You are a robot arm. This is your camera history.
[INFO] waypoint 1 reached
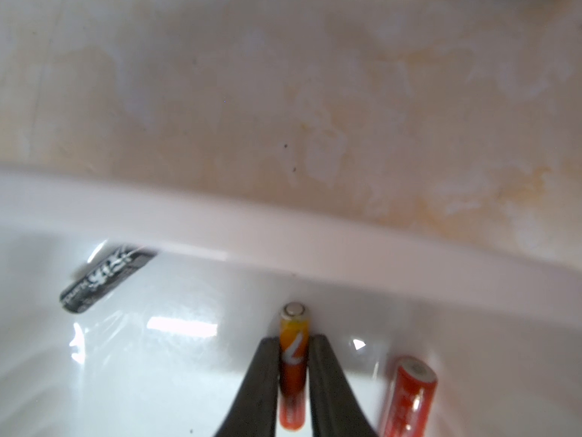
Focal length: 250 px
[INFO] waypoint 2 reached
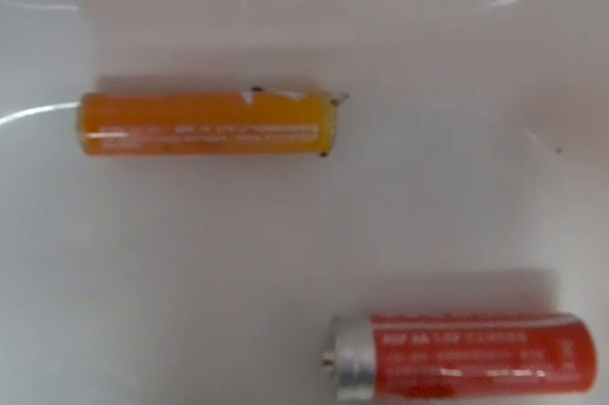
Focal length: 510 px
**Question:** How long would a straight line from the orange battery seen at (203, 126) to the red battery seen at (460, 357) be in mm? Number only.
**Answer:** 60

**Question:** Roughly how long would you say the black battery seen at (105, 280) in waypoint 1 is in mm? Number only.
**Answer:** 32

